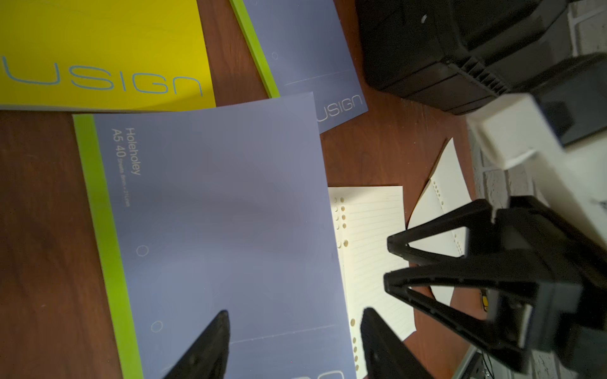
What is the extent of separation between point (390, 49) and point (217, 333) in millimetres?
325

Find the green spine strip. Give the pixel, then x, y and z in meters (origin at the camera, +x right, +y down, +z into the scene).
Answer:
(98,213), at (-0.123, 0.011, 0.130)

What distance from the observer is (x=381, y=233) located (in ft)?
0.979

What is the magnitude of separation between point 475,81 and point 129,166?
0.407 m

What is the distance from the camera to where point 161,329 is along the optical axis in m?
0.144

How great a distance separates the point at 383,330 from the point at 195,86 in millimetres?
191

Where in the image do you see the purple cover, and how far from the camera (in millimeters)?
[213, 213], 168 millimeters

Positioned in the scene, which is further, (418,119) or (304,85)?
(418,119)

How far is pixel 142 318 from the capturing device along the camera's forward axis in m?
0.138

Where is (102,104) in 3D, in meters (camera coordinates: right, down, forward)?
(-0.124, -0.053, 0.134)

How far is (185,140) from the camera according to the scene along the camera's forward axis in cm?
16.1

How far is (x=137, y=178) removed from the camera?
0.143 metres

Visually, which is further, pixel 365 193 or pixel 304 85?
pixel 365 193

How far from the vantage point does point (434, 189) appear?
0.411 meters

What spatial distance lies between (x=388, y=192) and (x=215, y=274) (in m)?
0.258

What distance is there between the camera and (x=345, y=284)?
9.84 inches

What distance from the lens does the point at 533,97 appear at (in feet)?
0.389

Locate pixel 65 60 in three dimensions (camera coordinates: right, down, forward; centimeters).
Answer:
(-13.8, -7.4, 12.5)

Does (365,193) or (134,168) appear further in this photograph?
(365,193)
